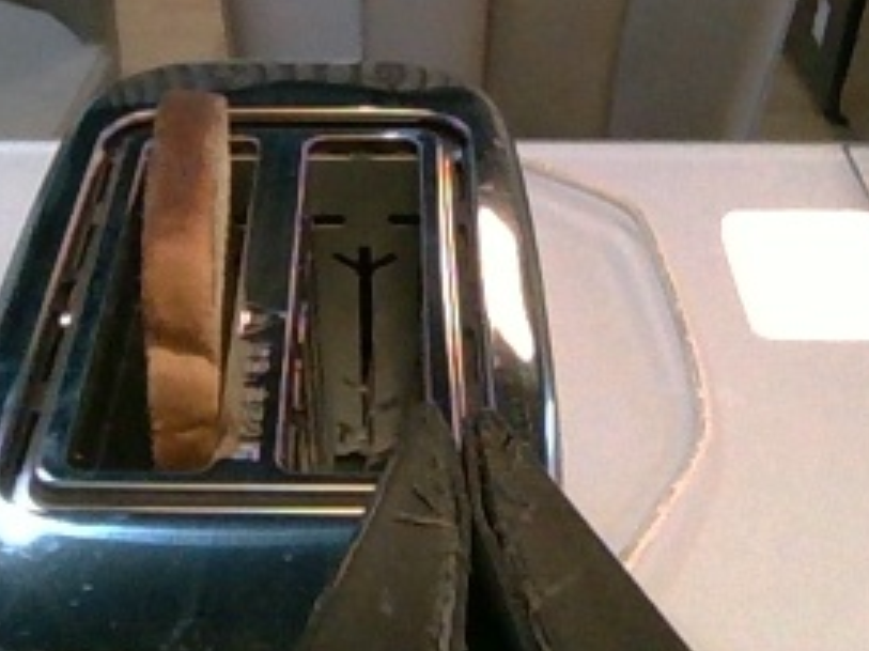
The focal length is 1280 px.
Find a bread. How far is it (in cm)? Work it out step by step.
Location: (190, 142)
Edges: (141, 279), (221, 281)
Size in pixels = √((221 - 141)² + (281 - 279)²) = 80 px
Actual size ≈ 2.0 cm
Distance = focal length · actual size / size in pixels = 1280 · 2.0 / 80 = 32.0 cm
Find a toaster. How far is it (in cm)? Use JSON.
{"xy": [117, 601], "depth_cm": 27.0}
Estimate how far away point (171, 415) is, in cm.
31.5
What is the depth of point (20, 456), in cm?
30.3
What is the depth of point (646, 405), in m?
0.573
